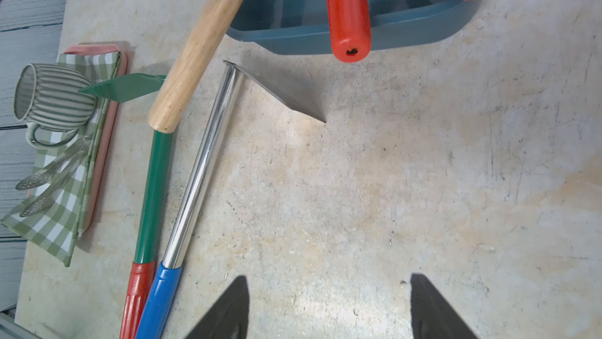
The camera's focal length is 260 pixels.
1. How far to the left or right of where the gripper is pointing is the blue grip located at (155, 312)? Give it in m. Round it. Reply in plain English.
The left/right displacement of the blue grip located at (155, 312) relative to the tool tip is 0.21 m to the left.
2. how much further does the gripper need to advance to be level with the blue grip located at (155, 312)
Give it in m. Round it. Reply in plain English.
The blue grip located at (155, 312) lies ahead of the gripper tips, along the gripper axis, by 0.12 m.
3. Using the camera on my hand, how far up or down is the blue grip located at (155, 312) from where I point? Give it in m. Round it. Reply in plain English.
The gripper's vertical error to the blue grip located at (155, 312), expressed in its own frame, is 0.22 m down.
